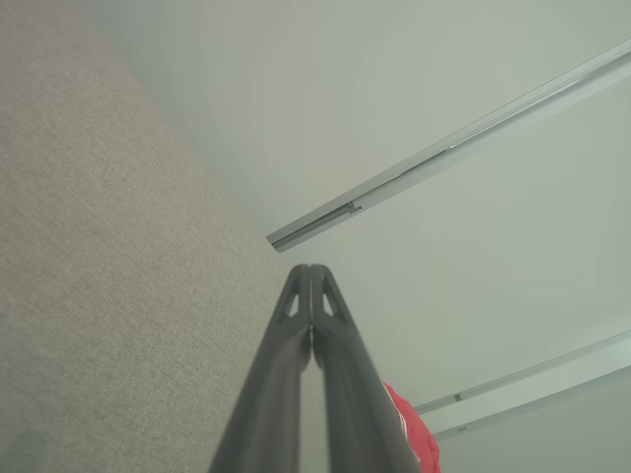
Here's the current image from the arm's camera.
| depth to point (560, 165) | 0.604m |
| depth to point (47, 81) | 0.236m |
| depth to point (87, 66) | 0.293m |
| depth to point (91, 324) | 0.177m |
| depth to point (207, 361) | 0.237m |
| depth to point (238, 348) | 0.275m |
